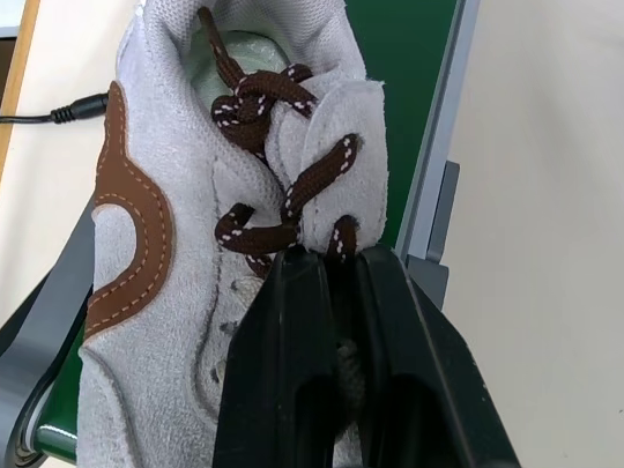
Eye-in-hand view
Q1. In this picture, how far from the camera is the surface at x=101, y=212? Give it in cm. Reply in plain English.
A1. Measured from the camera, the surface at x=101, y=212 is 10.7 centimetres away.

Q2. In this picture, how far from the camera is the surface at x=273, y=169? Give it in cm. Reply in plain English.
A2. Measured from the camera, the surface at x=273, y=169 is 9.5 centimetres away.

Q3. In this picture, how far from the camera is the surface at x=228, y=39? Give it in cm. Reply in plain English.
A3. Measured from the camera, the surface at x=228, y=39 is 11.4 centimetres away.

